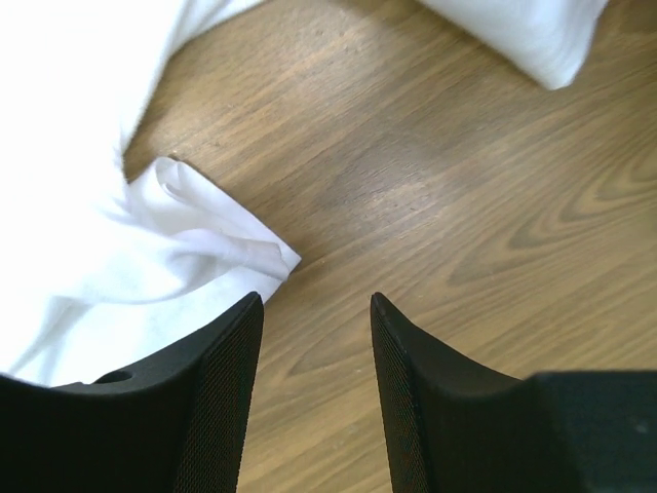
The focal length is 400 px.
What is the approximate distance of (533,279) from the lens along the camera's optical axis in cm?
20.6

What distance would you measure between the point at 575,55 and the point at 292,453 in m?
0.223

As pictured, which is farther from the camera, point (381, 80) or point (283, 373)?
point (283, 373)

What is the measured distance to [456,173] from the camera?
0.599 feet

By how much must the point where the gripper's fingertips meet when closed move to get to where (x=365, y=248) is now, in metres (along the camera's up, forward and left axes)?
(0.020, 0.036, -0.022)

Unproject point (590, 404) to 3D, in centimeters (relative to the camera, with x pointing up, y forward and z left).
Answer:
(-1.2, 3.1, -2.0)

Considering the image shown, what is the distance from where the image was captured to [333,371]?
20.0 cm

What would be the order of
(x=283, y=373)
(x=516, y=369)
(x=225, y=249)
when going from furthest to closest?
(x=516, y=369), (x=283, y=373), (x=225, y=249)

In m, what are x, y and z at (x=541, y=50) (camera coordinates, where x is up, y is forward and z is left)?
(0.075, 0.149, -0.079)

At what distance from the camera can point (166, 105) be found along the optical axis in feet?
0.506

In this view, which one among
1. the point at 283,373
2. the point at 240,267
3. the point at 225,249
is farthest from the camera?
the point at 283,373

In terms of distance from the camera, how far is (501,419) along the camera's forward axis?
43 mm

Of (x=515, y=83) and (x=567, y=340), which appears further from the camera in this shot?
(x=567, y=340)

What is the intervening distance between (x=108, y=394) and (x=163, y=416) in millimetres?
14

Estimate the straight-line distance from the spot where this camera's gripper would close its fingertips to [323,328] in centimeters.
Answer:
4.7

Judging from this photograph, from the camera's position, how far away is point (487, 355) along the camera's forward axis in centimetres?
21.4

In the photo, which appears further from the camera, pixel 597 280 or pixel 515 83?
pixel 597 280

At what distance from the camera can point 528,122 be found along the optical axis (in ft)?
0.597

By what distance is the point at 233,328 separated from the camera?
10.8 cm

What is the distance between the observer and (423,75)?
168 mm

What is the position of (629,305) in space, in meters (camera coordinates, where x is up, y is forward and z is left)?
(-0.030, 0.221, -0.166)

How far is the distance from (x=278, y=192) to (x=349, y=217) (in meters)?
0.033

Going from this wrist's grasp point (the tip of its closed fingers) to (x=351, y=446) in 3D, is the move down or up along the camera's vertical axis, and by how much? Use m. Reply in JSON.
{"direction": "down", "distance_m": 0.086}

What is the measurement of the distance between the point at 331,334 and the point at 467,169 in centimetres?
10.0

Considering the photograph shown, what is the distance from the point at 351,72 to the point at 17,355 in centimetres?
18.5

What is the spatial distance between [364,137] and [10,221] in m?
0.145

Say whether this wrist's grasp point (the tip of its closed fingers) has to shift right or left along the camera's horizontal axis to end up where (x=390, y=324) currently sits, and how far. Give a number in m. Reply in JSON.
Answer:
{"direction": "right", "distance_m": 0.023}
